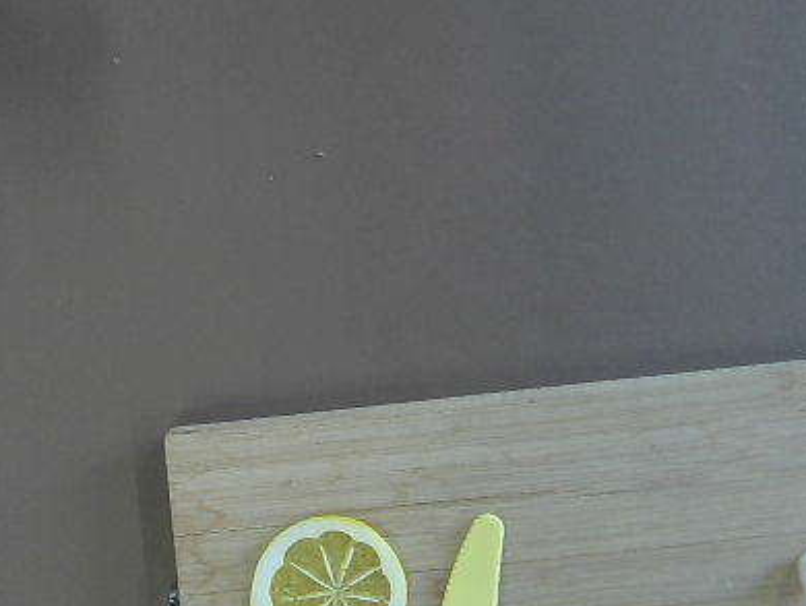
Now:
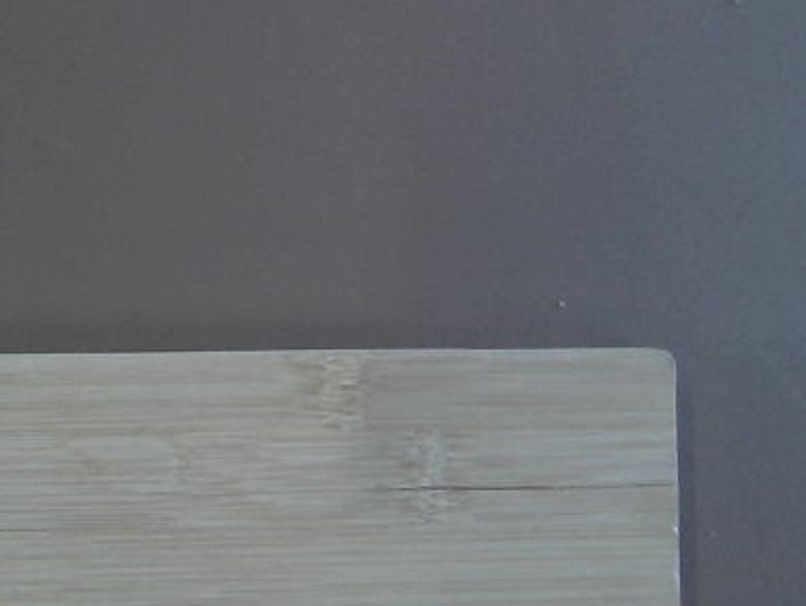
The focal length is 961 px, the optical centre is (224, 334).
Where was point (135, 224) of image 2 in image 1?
[643, 293]
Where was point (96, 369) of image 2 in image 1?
[650, 387]
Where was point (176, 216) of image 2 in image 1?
[669, 285]
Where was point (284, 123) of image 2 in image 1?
[730, 219]
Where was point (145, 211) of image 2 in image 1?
[649, 284]
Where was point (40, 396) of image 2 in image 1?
[618, 407]
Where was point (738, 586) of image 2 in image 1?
out of view
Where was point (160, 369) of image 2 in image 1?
[690, 383]
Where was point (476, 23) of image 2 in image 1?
out of view
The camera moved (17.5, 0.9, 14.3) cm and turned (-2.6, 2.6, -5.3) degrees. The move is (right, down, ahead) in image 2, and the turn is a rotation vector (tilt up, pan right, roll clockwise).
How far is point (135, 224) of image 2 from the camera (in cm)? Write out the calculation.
Match in image 1: (643, 293)
Lens distortion: small
Corrected for the turn = (643, 293) rotated by (2.6, -2.6, 5.3) degrees = (597, 287)
Parallax in x = 597 - 135 = 462 px
Pixels from centre = 597 - 224 = 373 px
Depth = (focal length * move right - pixels from centre * move ahead) / parallax = (961 * 17.5 - 373 * 14.3) / 462 = (16817.5 - 5333.9) / 462 = 11483.6 / 462 = 24.9 cm
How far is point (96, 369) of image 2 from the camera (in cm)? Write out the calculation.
Match in image 1: (650, 387)
Lens distortion: small
Corrected for the turn = (650, 387) rotated by (2.6, -2.6, 5.3) degrees = (593, 379)
Parallax in x = 593 - 96 = 497 px
Pixels from centre = 593 - 224 = 369 px
Depth = (focal length * move right - pixels from centre * move ahead) / parallax = (961 * 17.5 - 369 * 14.3) / 497 = (16817.5 - 5276.7) / 497 = 11540.8 / 497 = 23.2 cm
